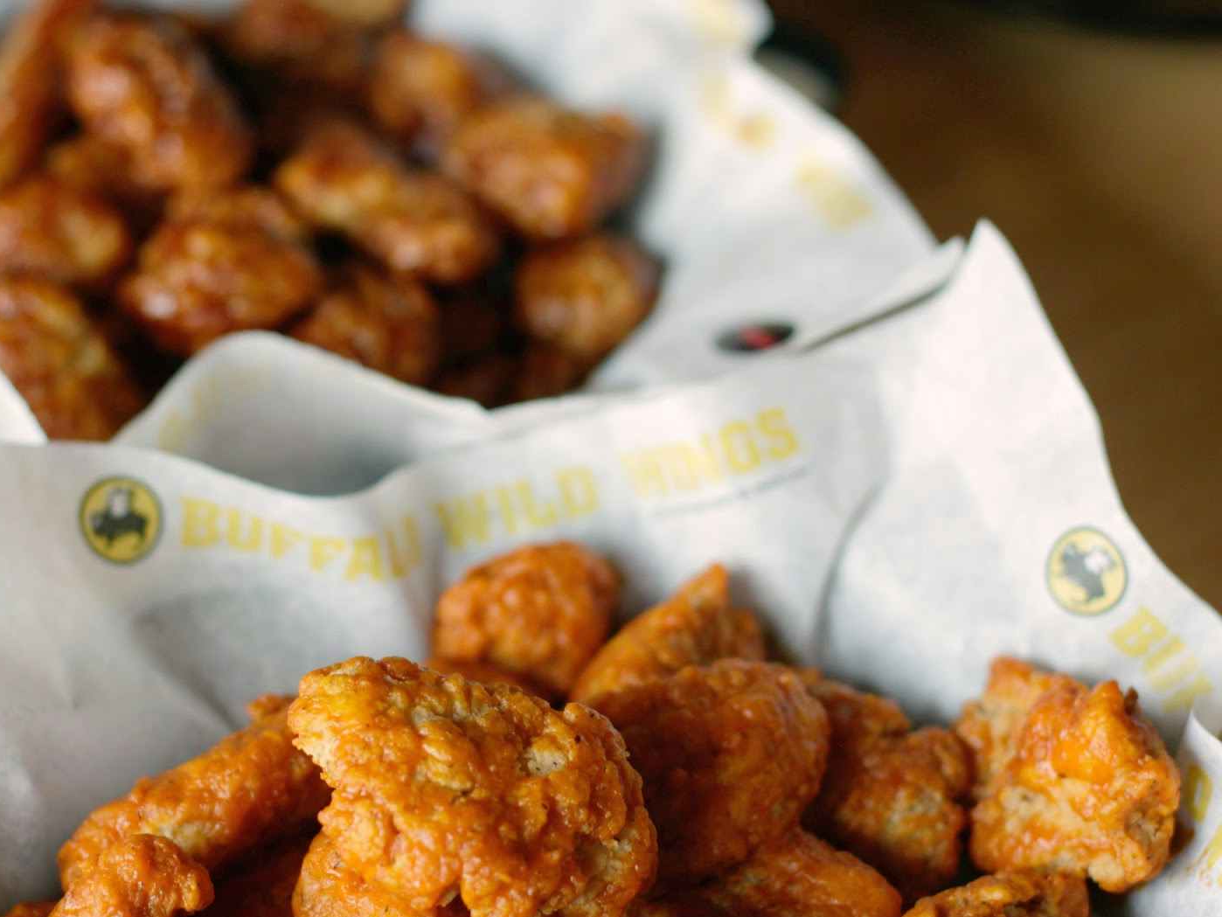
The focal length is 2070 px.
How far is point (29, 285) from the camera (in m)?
0.474
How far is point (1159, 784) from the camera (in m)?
0.346
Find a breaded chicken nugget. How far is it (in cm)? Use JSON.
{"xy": [211, 801], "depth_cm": 34.9}
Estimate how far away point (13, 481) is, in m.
0.378
